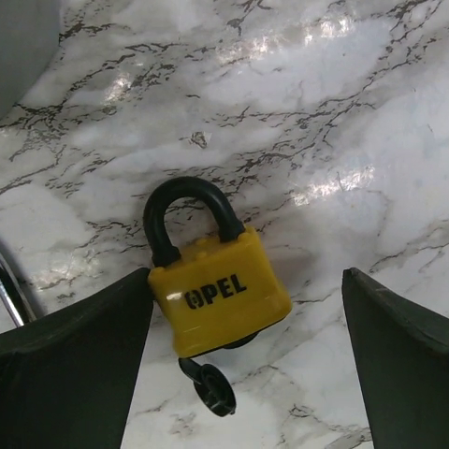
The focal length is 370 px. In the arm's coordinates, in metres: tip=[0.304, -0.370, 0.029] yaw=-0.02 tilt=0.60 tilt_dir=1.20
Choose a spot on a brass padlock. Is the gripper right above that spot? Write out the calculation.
Brass padlock: pixel (218, 290)
Where the gripper would land: (247, 275)
Gap right in the picture ≈ -0.013 m
Gap up in the picture ≈ 0.002 m
Picture right, in the arm's axes = (cos(yaw), sin(yaw)) = (cos(-0.02), sin(-0.02)) = (1.000, -0.020)
Picture up, in the arm's axes = (-sin(yaw), cos(yaw)) = (0.020, 1.000)
Move = gap right × picture right + gap up × picture up = -0.013 × (1.000, -0.020) + 0.002 × (0.020, 1.000) = (-0.013, 0.002) m
Target = tip + move = (0.304, -0.370) + (-0.013, 0.002) = (0.291, -0.368) m
Length of the move = √((-0.013)² + 0.002²) = 0.013 m
Lined up (within 0.02 m)? 0.013 < 0.02, so yes
